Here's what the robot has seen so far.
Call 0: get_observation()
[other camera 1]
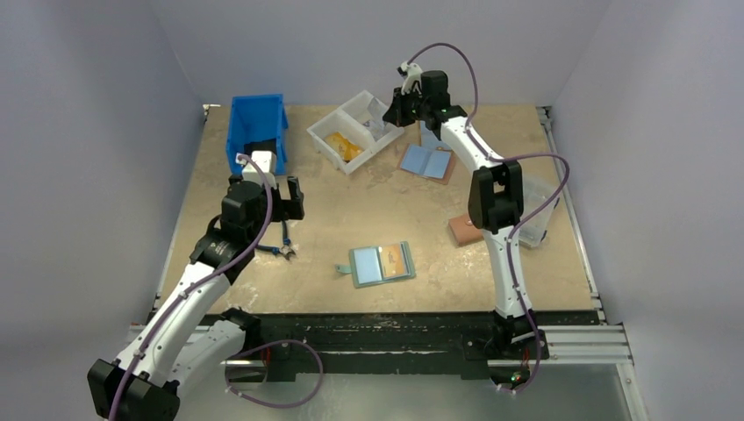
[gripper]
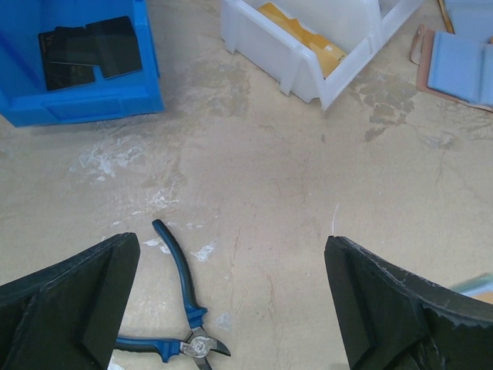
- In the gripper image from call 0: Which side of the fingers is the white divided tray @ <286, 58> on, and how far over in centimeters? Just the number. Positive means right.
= 5.0
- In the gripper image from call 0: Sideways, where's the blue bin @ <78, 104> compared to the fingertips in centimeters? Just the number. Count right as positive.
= -16.1
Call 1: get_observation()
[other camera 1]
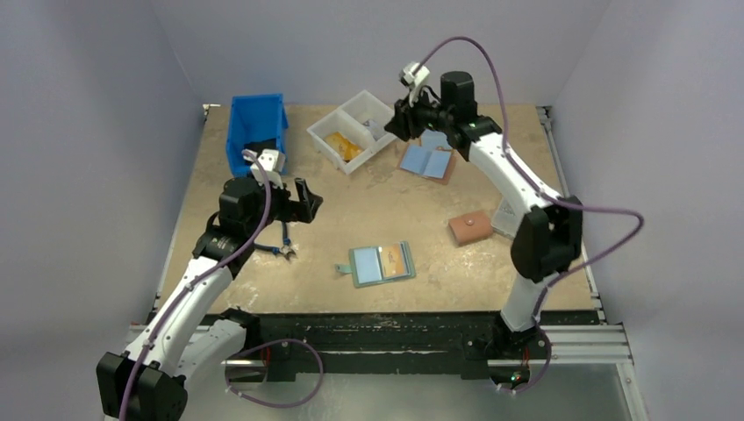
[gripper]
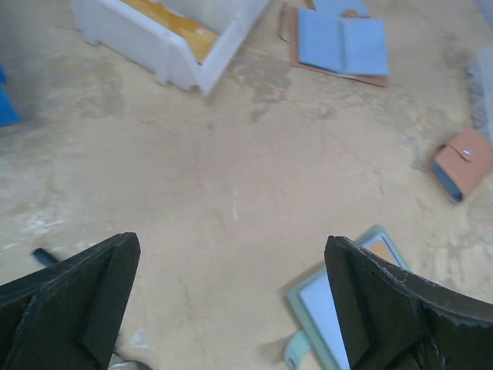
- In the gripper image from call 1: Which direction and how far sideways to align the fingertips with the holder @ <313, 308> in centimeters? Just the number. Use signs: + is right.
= 7.6
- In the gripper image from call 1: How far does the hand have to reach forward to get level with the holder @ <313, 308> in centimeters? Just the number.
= 5.4
